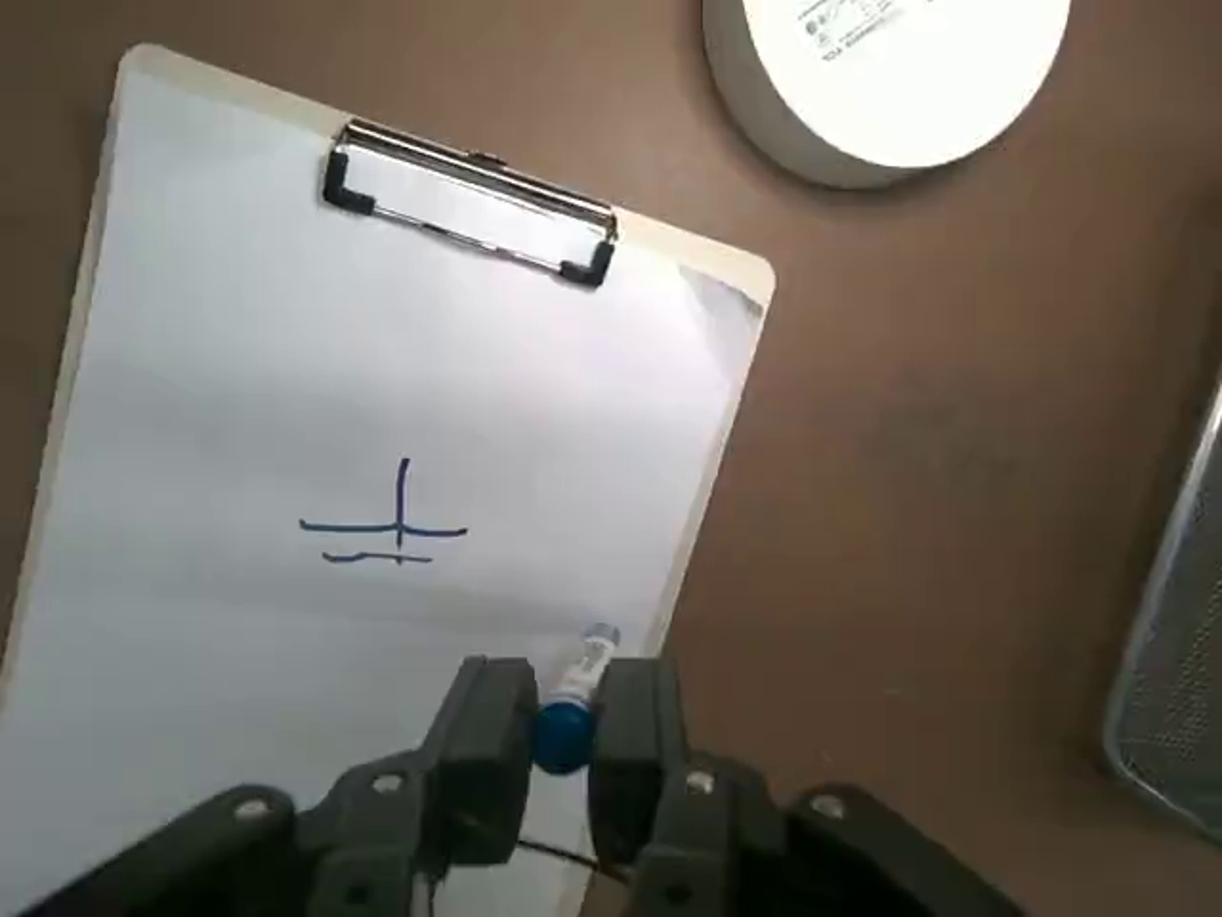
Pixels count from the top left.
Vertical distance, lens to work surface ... 10 inches
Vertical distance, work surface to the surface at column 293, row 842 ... 7 inches
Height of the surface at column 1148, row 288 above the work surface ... 0 inches
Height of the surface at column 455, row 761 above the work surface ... 7 inches
